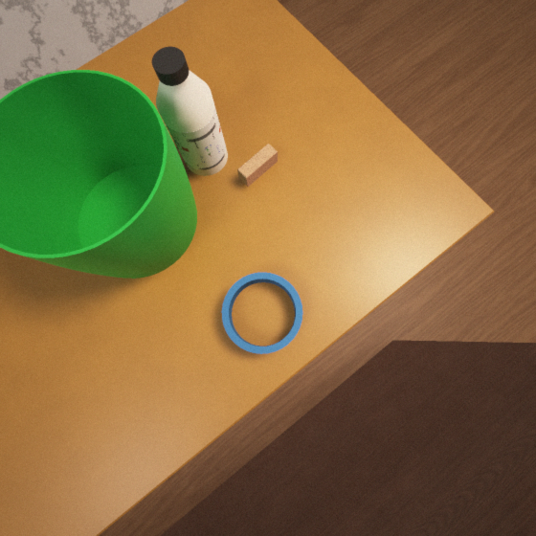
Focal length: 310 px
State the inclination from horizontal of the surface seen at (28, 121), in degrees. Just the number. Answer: 88
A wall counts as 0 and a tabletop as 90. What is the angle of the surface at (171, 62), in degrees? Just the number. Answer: 90
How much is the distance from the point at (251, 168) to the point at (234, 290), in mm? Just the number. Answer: 155
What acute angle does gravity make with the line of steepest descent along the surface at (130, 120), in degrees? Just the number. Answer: 4
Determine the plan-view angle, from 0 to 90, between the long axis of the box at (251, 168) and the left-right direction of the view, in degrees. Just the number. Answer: 43
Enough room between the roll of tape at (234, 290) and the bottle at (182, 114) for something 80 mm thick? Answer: Yes
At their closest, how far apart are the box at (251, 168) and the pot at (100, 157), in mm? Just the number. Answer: 62
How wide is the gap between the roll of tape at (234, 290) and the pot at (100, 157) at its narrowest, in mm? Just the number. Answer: 76
